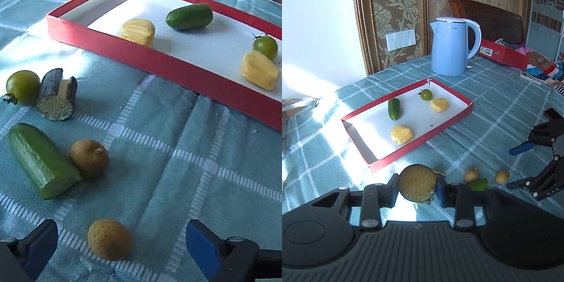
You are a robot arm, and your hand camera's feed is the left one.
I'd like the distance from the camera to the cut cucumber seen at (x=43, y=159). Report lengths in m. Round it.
0.20 m

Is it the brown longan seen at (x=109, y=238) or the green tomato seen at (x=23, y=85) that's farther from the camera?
the green tomato

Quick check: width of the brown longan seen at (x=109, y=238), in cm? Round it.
3 cm

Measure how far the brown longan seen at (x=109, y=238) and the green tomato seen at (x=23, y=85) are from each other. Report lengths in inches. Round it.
6 in

